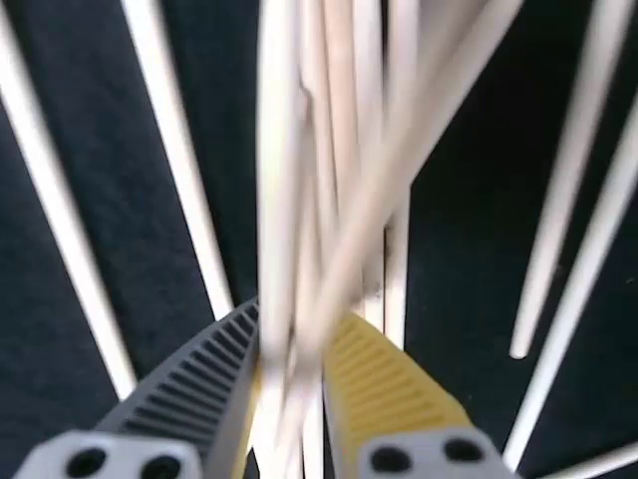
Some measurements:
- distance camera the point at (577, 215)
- About 13.1 centimetres
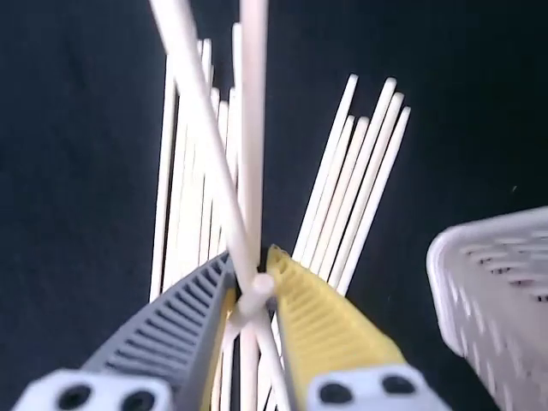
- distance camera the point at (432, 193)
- About 21.4 centimetres
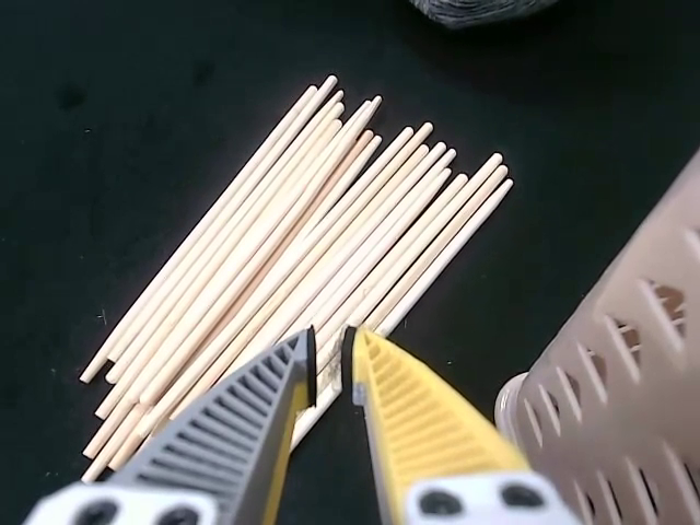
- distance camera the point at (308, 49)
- About 31.8 centimetres
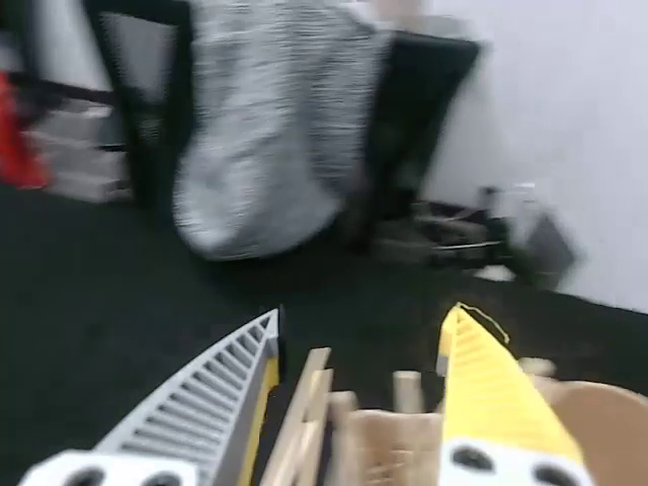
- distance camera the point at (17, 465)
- About 30.4 centimetres
